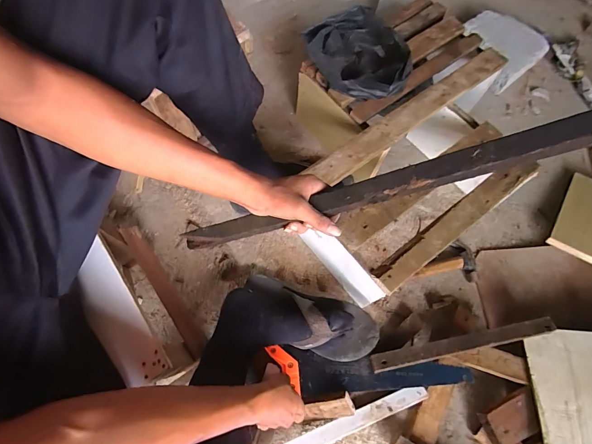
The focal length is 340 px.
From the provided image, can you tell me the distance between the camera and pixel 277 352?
2.099 ft

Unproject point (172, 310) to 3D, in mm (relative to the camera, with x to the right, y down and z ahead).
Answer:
(-220, 159, 591)

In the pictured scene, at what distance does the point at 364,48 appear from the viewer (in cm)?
71.8

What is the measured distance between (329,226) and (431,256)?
0.21 m

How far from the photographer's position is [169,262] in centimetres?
72.7

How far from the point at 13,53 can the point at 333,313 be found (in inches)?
20.18

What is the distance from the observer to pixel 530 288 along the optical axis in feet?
2.36

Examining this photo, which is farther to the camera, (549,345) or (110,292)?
(549,345)

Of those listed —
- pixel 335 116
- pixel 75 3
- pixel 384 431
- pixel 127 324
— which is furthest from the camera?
pixel 335 116

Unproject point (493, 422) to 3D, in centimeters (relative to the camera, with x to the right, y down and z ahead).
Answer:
(32.8, 33.5, 56.2)

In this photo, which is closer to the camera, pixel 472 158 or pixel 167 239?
pixel 472 158

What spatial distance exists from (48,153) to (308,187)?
297mm

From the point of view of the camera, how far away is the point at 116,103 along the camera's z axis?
35.1 cm

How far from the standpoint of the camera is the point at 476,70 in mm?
737

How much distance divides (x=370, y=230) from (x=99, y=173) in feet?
1.32

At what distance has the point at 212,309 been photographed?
697 millimetres

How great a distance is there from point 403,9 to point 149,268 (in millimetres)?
781

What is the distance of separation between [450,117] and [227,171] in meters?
0.52

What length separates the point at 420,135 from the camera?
0.83 meters

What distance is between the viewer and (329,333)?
0.57 m

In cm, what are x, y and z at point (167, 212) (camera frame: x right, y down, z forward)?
(-29.7, -2.1, 78.1)

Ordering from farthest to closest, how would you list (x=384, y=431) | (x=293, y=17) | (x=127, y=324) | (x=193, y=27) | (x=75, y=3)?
1. (x=293, y=17)
2. (x=384, y=431)
3. (x=127, y=324)
4. (x=193, y=27)
5. (x=75, y=3)

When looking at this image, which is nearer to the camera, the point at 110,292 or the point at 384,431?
the point at 110,292
